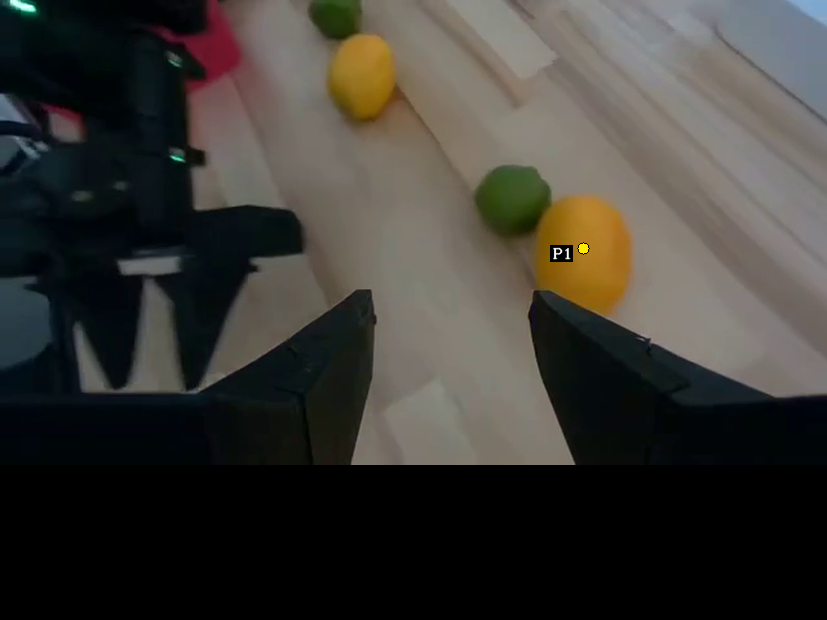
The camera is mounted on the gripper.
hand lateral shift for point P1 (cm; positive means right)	8.2
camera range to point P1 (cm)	24.0
